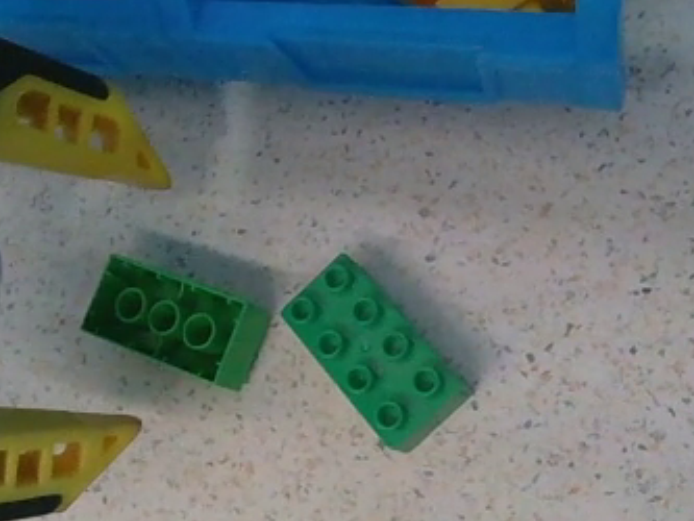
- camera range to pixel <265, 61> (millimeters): 288
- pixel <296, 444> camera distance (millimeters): 289
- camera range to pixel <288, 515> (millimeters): 283
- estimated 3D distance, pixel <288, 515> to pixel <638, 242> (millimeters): 152
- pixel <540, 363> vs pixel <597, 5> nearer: pixel <597, 5>
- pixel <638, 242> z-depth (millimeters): 267
